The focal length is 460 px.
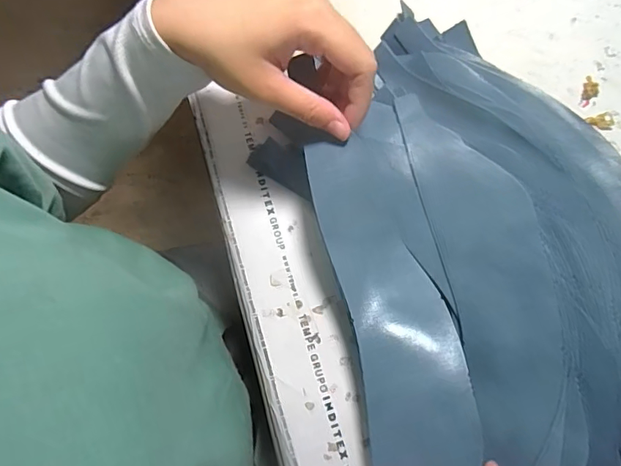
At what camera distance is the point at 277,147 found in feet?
1.129

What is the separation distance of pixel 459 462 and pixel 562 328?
0.098m

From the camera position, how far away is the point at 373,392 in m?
0.274

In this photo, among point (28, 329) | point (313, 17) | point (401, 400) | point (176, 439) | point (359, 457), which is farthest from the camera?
point (359, 457)

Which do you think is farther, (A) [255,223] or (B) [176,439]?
(A) [255,223]

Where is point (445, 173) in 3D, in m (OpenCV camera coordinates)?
(0.092, -0.041, 0.306)

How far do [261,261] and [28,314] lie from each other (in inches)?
6.35

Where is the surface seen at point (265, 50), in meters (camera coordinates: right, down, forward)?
(-0.023, -0.097, 0.247)

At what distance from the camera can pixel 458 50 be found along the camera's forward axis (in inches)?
12.82

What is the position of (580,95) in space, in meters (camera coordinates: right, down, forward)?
(0.211, -0.107, 0.341)

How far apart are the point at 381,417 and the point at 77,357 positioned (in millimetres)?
165

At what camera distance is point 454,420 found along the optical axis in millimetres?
258

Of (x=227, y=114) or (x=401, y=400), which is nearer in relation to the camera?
(x=401, y=400)

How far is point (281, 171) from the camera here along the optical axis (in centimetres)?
34.2

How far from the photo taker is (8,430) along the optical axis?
0.164 m

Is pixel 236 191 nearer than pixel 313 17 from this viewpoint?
No

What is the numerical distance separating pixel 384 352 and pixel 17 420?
0.182m

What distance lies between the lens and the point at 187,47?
253 mm

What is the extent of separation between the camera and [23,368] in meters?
0.174

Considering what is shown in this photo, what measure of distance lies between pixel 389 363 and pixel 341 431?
0.203 ft

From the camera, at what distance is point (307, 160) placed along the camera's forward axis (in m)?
0.283

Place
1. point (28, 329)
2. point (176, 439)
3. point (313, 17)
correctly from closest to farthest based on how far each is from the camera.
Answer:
point (28, 329), point (176, 439), point (313, 17)

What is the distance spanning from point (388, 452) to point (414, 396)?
1.43 inches
